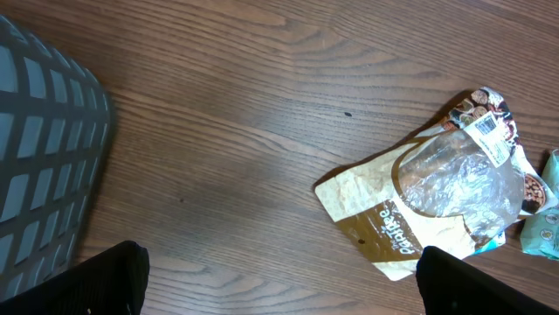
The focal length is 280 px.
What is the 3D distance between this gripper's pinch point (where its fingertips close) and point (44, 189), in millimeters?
176

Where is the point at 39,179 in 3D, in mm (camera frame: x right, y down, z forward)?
(-149, 13, 174)

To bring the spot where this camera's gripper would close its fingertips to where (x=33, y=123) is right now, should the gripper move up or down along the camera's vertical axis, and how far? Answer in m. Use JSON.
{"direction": "up", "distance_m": 0.053}

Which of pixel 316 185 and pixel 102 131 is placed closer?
pixel 102 131

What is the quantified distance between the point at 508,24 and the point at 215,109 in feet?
1.151

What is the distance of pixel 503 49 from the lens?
328 mm

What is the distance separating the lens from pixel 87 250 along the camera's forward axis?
0.302 m

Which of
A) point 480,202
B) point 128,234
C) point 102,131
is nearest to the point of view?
point 102,131

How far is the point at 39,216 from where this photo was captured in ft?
0.608

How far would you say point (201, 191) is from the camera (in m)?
0.308

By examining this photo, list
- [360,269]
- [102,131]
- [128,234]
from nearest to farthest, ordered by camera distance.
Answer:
[102,131] < [128,234] < [360,269]

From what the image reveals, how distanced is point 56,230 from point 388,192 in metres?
0.287

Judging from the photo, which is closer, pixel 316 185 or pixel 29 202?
pixel 29 202

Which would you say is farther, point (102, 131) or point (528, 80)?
point (528, 80)

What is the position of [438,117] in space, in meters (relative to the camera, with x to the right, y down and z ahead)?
(0.182, -0.047, 0.326)

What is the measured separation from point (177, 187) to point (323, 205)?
0.159 metres

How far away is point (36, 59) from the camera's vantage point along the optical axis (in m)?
0.156

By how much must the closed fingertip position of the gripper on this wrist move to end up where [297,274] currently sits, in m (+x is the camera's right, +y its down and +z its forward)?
(0.020, 0.099, 0.230)

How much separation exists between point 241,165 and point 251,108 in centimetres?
6.2

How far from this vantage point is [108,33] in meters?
0.287

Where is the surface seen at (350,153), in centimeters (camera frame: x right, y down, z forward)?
(7.8, -0.6, 32.0)

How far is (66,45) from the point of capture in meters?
0.284

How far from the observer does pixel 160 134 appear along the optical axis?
0.982ft

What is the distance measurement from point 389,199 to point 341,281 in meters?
0.120

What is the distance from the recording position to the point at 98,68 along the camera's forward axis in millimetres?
289

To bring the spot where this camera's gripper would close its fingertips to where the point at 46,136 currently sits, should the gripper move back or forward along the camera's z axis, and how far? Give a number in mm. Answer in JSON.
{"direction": "forward", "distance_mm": 73}

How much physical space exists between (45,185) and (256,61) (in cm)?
21.2
